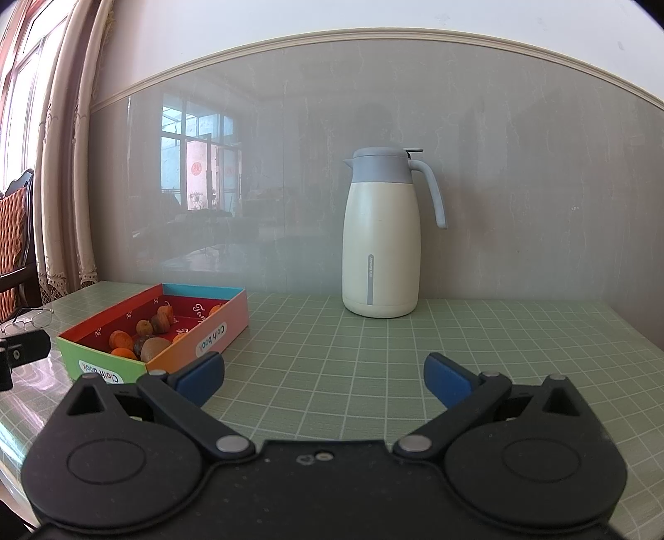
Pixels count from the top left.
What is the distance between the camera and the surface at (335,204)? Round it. 23 in.
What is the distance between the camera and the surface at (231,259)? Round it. 27 in.
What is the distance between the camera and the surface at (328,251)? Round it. 25 in.
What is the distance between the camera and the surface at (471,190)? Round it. 21 in.
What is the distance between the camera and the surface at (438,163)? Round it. 21 in.
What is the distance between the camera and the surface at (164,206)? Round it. 27 in.
